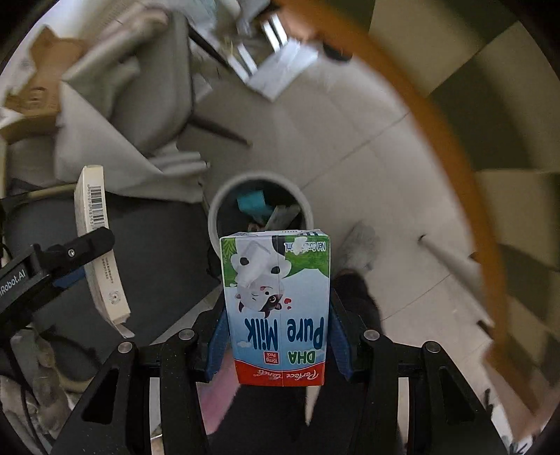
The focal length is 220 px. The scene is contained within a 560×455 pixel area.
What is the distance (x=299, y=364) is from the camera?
3.69 inches

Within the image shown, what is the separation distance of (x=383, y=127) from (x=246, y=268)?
705 mm

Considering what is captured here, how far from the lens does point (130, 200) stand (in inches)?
18.32

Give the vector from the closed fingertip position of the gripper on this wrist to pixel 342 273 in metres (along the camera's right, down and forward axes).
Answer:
(0.188, 0.083, 0.503)

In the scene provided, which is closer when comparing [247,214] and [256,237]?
[256,237]

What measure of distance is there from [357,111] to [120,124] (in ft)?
2.20

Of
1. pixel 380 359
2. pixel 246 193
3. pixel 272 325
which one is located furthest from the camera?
pixel 246 193

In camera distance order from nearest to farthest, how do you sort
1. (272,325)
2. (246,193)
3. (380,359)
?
(380,359)
(272,325)
(246,193)

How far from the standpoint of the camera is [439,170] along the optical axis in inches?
22.22

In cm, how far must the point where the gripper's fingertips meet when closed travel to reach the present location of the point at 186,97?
37.6

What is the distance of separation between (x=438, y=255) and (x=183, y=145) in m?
0.97

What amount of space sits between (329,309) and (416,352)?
0.05 meters

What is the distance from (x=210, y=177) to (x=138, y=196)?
32.1 centimetres

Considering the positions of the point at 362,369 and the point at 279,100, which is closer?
the point at 362,369

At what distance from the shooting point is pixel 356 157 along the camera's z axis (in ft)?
2.06

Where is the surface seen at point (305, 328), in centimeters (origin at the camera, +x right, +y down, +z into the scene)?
(1.2, 4.3, 9.3)

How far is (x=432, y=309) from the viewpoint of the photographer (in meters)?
0.66

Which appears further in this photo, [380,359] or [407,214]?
[407,214]

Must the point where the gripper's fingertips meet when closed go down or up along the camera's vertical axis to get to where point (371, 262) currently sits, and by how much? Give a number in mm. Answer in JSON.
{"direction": "down", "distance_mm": 51}

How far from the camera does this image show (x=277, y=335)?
0.308 ft

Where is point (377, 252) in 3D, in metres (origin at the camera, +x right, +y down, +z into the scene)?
(0.308, 0.058, 0.634)

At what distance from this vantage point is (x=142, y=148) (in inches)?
13.21

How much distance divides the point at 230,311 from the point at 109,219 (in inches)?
19.10

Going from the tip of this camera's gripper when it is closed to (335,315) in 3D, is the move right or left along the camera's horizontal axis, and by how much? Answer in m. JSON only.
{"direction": "right", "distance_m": 0.024}

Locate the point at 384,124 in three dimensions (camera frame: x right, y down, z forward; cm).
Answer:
(34.3, -35.9, 58.2)

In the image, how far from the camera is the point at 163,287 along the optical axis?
1.657 ft

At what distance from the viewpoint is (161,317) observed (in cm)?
46.3
